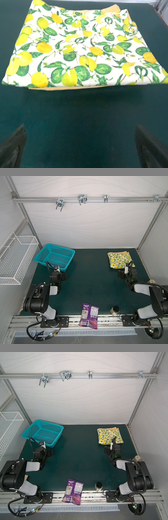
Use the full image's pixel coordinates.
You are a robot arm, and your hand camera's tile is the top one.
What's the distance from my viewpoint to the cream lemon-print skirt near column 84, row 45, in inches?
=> About 7.7 in.
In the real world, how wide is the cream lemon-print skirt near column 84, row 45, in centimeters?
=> About 22.6 cm.
